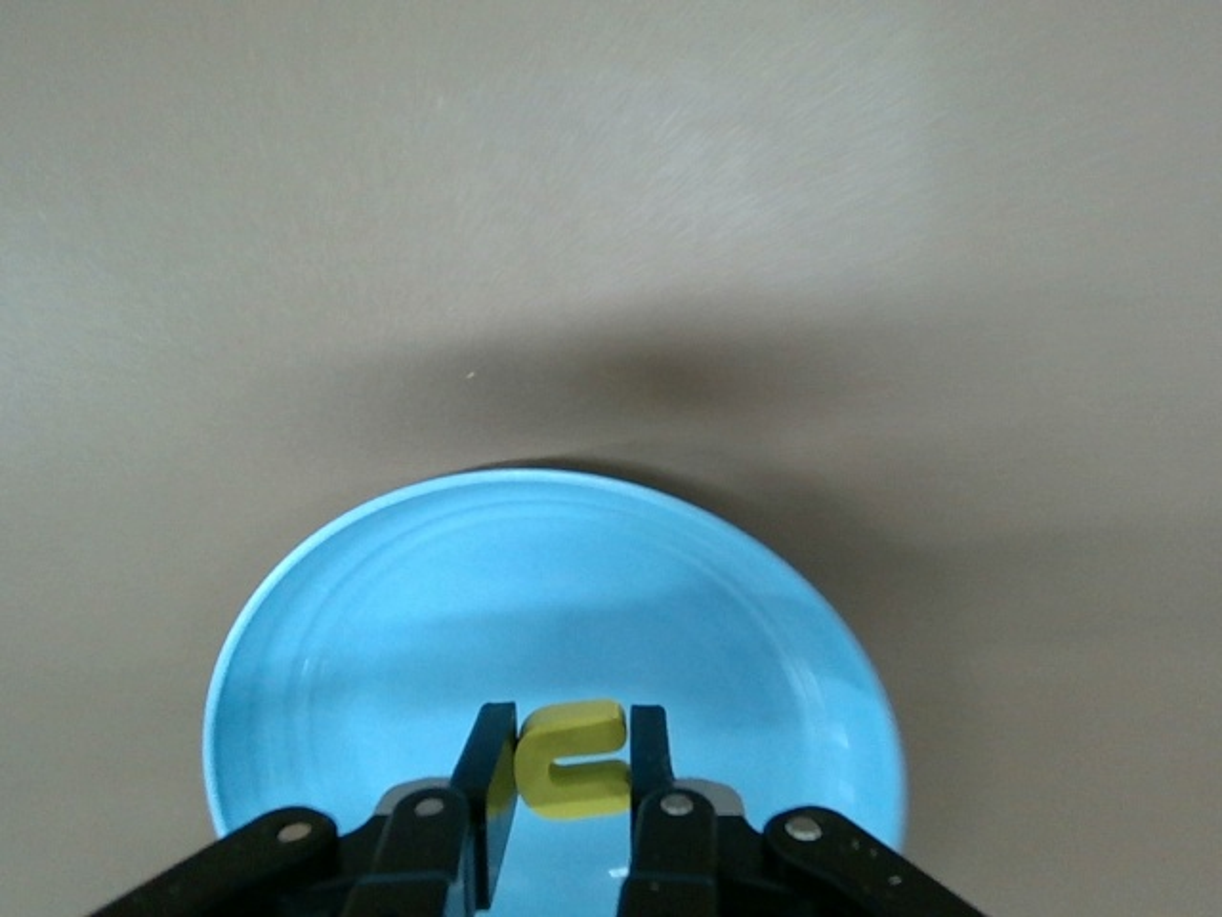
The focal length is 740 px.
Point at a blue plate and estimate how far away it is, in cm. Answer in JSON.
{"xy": [531, 587], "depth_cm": 21.2}
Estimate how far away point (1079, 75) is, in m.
0.17
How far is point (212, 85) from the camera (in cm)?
18.9
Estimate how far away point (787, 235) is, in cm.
18.9
